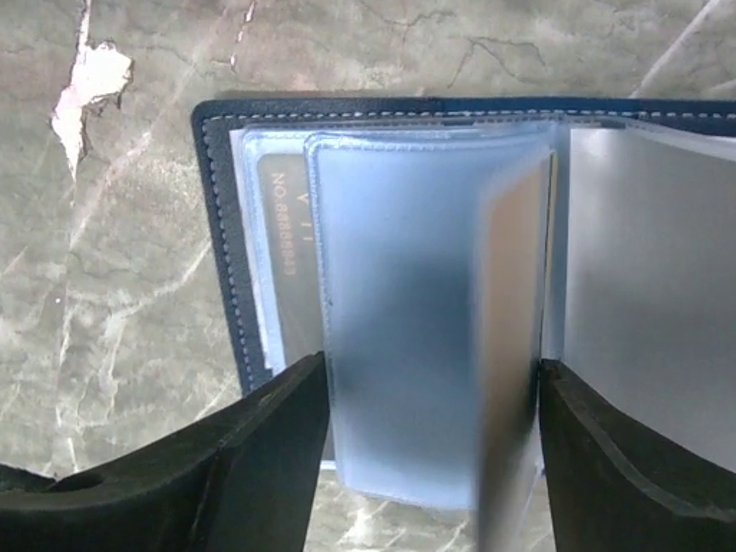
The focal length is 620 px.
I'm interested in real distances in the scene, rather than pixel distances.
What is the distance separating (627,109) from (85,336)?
0.155m

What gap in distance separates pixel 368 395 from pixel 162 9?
9.8cm

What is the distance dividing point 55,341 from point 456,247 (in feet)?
0.420

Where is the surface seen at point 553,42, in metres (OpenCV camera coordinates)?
(0.041, -0.052, 0.134)

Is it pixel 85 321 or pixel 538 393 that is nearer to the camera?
pixel 538 393

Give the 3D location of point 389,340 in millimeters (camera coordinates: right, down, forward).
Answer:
(5, 13, 129)

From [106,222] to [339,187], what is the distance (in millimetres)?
78

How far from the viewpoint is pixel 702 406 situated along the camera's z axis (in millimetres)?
136

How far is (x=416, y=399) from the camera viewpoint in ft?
0.432

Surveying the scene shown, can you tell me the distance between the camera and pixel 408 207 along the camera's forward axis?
118 mm

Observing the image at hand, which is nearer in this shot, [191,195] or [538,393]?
[538,393]

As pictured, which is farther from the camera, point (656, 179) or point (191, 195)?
point (191, 195)

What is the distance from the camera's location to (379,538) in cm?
19.5

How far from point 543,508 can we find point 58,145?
16.5cm

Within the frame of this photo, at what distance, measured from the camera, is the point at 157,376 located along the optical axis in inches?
7.32

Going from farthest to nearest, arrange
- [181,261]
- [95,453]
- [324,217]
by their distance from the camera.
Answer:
[95,453]
[181,261]
[324,217]

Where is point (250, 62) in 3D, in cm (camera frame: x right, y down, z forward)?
(-2.6, -4.9, 14.8)

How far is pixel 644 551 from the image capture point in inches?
2.37

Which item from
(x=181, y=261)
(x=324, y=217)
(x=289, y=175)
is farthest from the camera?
(x=181, y=261)

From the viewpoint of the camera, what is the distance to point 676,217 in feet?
0.414

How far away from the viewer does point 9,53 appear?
158 mm

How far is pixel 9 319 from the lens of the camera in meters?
0.187

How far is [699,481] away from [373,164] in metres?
0.077
